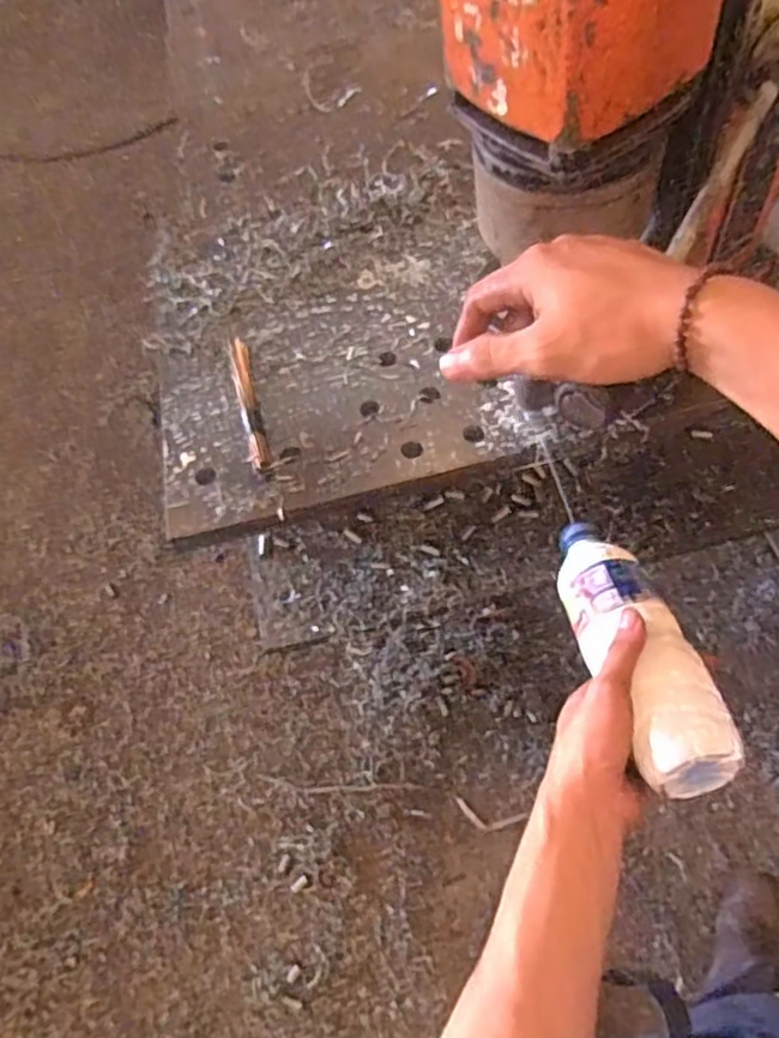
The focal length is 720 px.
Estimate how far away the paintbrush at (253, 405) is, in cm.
84.9
